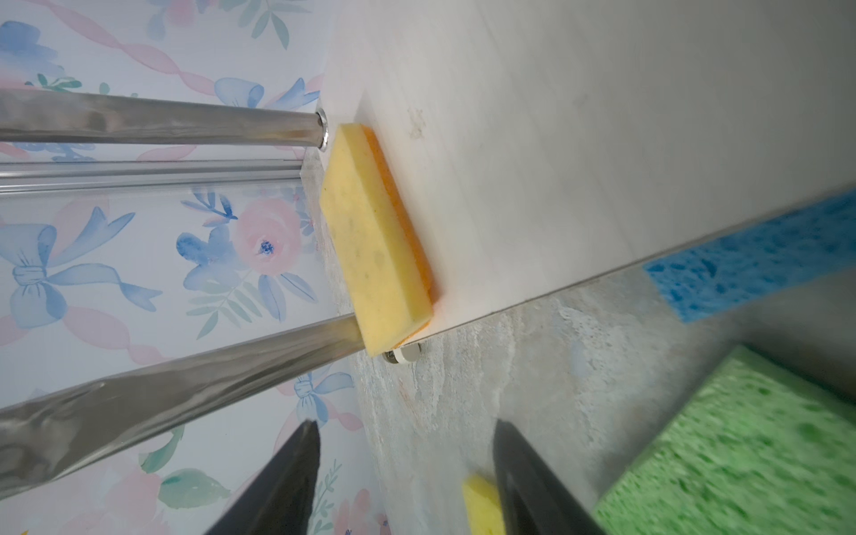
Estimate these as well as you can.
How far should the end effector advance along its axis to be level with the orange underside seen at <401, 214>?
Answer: 10 centimeters
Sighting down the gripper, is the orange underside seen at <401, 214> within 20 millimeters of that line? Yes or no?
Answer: no
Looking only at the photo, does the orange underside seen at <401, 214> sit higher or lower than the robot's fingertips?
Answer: higher
